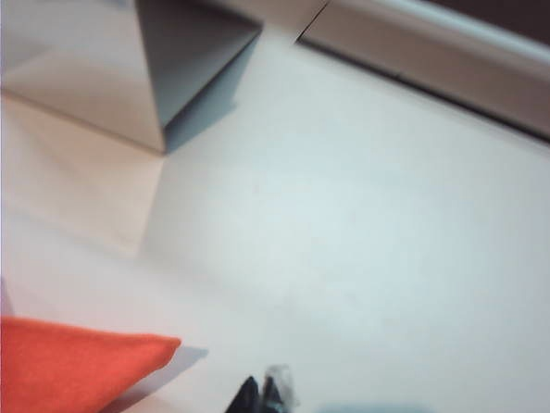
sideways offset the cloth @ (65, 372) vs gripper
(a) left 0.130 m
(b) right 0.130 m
(a) left 0.130 m
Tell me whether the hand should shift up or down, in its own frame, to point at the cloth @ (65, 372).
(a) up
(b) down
(b) down
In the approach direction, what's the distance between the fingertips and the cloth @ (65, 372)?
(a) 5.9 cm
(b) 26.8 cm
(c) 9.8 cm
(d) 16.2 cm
(c) 9.8 cm
